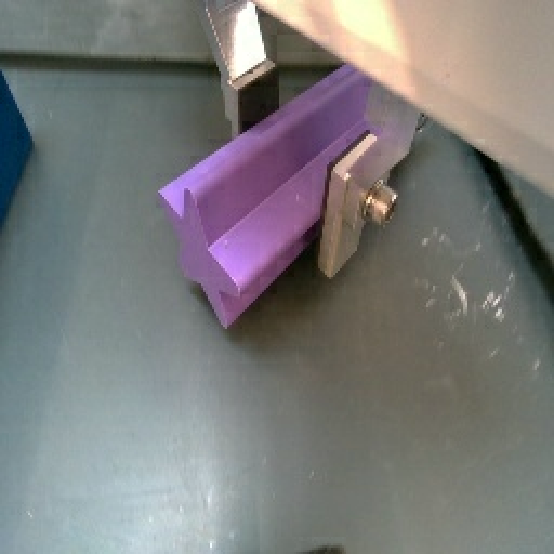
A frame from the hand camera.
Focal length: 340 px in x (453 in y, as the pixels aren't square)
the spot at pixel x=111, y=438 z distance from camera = 11 cm
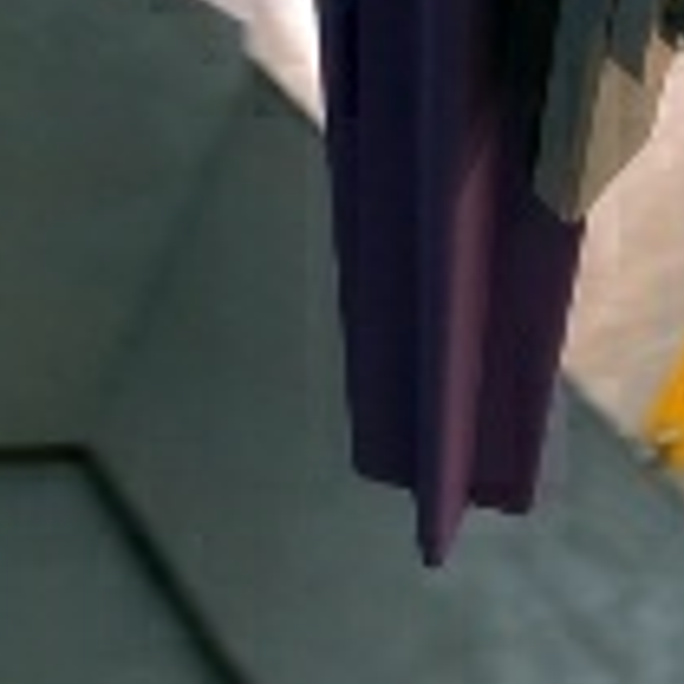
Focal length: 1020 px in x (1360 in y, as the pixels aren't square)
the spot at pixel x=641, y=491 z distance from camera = 50 cm
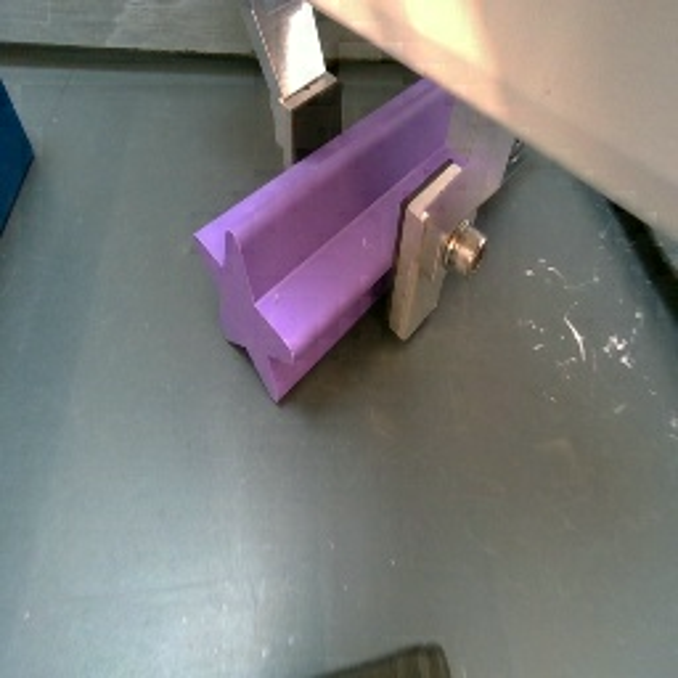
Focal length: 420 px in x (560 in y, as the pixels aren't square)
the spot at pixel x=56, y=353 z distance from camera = 13 cm
